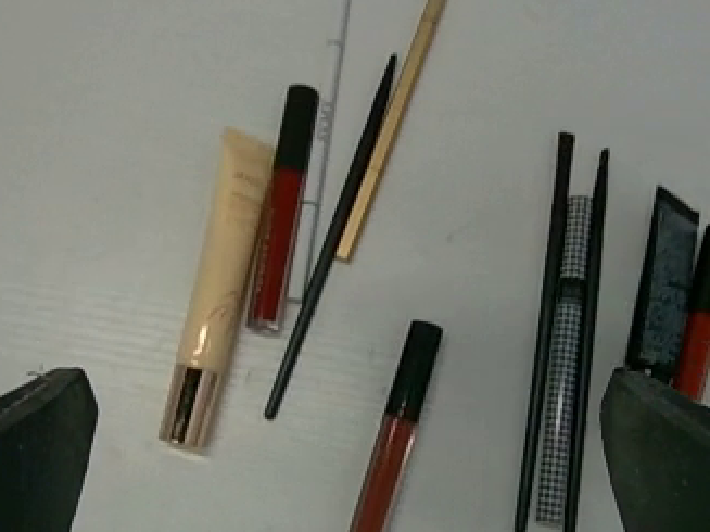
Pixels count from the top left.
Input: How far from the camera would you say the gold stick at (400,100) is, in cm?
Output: 35.7 cm
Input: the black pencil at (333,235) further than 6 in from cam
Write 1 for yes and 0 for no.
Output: 1
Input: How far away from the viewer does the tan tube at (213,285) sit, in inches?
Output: 12.8 in
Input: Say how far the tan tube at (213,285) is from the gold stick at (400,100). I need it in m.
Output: 0.110 m
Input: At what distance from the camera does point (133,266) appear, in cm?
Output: 34.3 cm
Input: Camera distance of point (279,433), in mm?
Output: 326 mm
